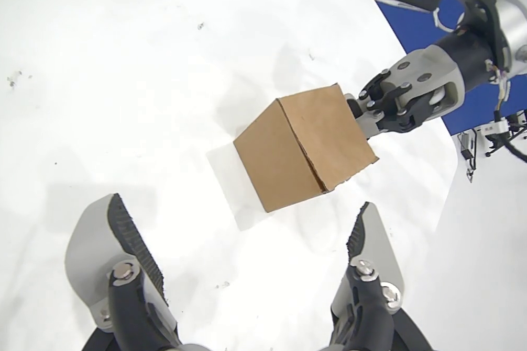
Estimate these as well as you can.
> Give me the width of the brown carton near (305,143), please. Reply in plain English.
Best guess: 4.4 in.
